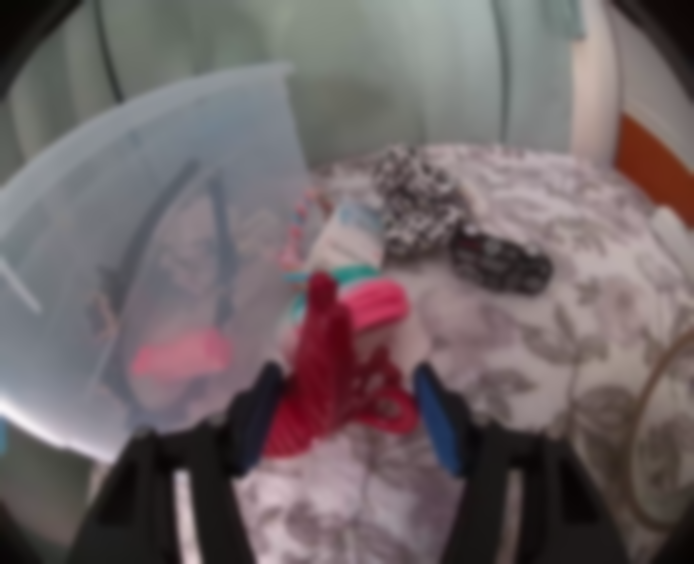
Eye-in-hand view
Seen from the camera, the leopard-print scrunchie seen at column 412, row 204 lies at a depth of 7.1 inches.
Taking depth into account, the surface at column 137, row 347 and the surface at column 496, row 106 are 15.7 inches apart.
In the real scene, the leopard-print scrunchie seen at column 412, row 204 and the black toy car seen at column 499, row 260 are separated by 2.9 inches, point to point.
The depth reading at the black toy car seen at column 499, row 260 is 5.5 inches.
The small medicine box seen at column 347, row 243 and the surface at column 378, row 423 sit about 4.4 inches from each other.
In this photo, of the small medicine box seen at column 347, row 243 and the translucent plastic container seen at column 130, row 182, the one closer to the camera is the translucent plastic container.
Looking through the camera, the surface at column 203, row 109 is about 3.3 inches away.
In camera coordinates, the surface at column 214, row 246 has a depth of 4.6 inches.
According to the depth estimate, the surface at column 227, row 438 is 2.7 inches from the camera.
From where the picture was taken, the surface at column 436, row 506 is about 3.5 inches away.
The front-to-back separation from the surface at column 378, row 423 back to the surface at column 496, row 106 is 4.4 inches.
